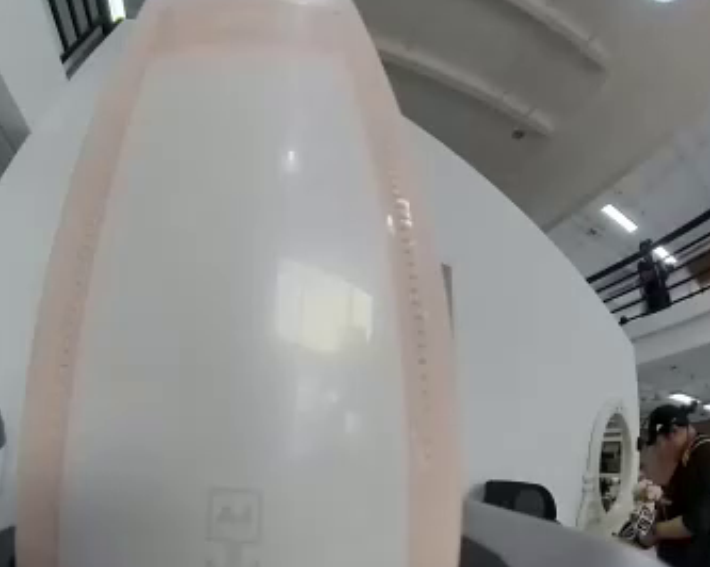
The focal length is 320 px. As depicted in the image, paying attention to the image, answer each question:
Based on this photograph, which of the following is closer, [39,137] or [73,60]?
[39,137]

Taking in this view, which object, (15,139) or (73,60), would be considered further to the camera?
(73,60)

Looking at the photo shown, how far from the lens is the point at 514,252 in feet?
6.016

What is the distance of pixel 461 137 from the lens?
14.442 ft

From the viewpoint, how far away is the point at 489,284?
1633 mm

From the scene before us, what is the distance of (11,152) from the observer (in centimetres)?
102.5

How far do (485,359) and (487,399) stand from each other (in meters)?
0.171

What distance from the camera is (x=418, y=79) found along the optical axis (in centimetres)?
440.5

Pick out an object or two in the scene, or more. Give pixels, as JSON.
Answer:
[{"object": "box", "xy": [241, 278]}]

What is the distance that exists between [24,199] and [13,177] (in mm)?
161

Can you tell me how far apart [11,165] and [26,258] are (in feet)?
1.826

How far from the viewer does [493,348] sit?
148.7 centimetres

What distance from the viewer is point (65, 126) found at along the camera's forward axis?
3.474 feet

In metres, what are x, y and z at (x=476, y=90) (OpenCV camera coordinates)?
(1.836, -2.674, 4.500)

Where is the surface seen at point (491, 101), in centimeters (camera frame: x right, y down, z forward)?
(207.6, -257.8, 461.4)

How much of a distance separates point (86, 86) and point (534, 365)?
2671 mm

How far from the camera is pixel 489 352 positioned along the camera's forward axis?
1465mm
